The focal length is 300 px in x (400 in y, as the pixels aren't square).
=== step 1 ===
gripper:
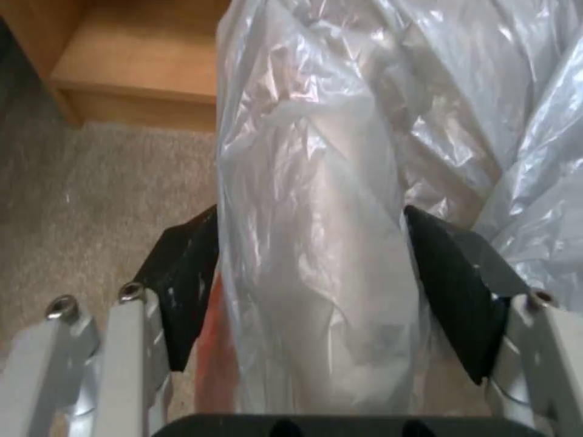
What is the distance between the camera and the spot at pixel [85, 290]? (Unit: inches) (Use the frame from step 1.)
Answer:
13.5 inches.
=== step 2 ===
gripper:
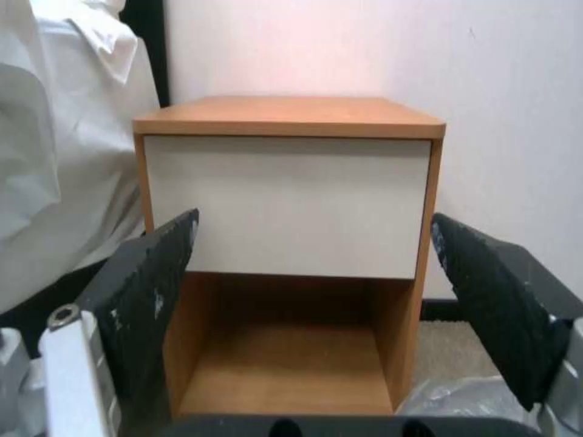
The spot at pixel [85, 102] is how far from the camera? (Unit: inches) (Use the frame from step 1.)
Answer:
15.7 inches.
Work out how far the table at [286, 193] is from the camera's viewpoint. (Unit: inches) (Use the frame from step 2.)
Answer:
15.0 inches.
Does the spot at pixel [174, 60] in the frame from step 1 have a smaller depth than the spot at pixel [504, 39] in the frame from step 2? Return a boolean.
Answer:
True
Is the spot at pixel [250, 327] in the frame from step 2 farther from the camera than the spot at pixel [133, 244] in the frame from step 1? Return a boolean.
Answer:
True
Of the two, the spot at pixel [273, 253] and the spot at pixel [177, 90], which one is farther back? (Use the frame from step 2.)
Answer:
The spot at pixel [177, 90].
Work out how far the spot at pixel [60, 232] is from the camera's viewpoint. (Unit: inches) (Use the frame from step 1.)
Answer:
14.4 inches.
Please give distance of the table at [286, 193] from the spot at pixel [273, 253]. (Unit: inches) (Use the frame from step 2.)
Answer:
2.6 inches.
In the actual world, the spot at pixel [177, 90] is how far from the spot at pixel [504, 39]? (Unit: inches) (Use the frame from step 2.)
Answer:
28.0 inches.
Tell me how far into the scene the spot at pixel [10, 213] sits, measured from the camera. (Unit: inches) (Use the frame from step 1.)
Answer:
14.6 inches.
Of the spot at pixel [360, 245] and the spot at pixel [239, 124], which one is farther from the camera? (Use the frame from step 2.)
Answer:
The spot at pixel [360, 245].
